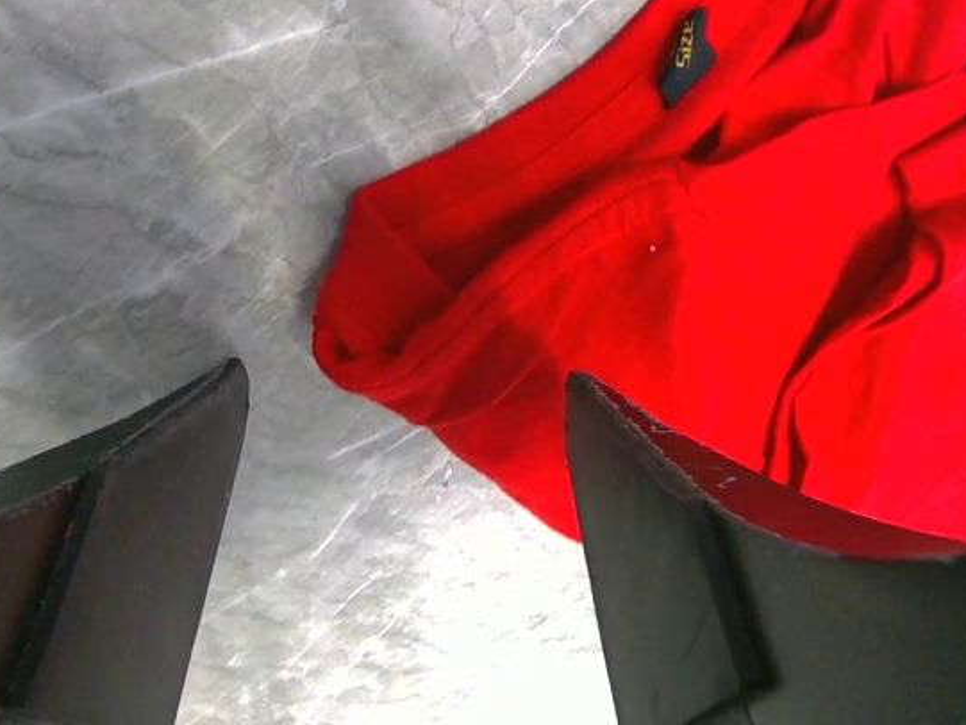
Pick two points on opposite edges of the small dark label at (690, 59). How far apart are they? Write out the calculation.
Physical size ≈ 1.9 cm
Opposite edges: (677, 100), (706, 16)
Size in the image = √((706 − 677)² + (100 − 16)²) = 89 px
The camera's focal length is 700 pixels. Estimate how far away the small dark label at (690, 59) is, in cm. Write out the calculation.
Distance from the camera = focal length × physical size / size in the image = 700 × 1.9 / 89 = 14.9 cm
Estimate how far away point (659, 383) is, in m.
0.17
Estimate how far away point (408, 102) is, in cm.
14.0
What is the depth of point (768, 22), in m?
0.16
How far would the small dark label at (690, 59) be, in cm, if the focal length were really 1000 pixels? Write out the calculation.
Distance from the camera = focal length × physical size / size in the image = 1000 × 1.9 / 89 = 21.3 cm
